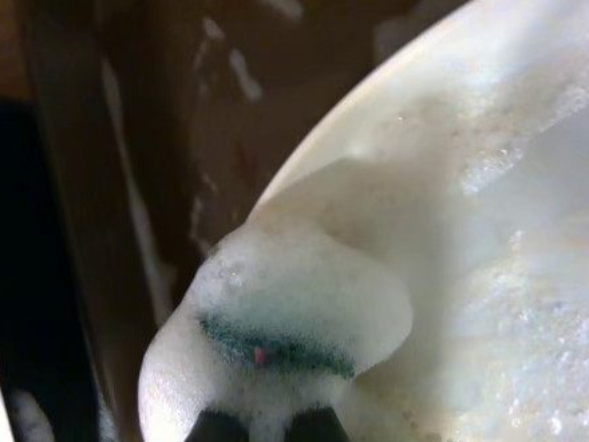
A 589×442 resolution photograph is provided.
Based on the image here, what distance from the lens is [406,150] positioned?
8.5cm

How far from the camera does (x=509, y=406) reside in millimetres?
87

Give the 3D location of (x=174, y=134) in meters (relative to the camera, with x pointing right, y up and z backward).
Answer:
(-0.031, 0.022, -0.109)

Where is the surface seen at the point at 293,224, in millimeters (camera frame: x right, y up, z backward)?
(0, -1, -90)

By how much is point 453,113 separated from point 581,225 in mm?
29

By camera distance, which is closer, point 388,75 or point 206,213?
point 388,75

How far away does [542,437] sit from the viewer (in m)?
0.086

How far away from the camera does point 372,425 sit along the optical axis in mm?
95

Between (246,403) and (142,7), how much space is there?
0.315 feet

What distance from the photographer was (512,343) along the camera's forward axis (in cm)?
8.5

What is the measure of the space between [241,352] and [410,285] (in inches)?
1.43

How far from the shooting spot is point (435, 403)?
0.092m

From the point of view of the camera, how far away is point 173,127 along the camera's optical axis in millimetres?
109

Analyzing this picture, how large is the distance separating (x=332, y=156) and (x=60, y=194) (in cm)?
6.9

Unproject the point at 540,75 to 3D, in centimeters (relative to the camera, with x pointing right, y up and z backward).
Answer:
(4.1, 2.5, -7.5)

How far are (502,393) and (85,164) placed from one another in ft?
0.360

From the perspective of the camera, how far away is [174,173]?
4.36 inches

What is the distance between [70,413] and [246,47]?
0.321 feet

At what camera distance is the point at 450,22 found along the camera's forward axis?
7.8 centimetres

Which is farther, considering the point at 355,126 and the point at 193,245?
the point at 193,245

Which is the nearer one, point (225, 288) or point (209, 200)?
point (225, 288)
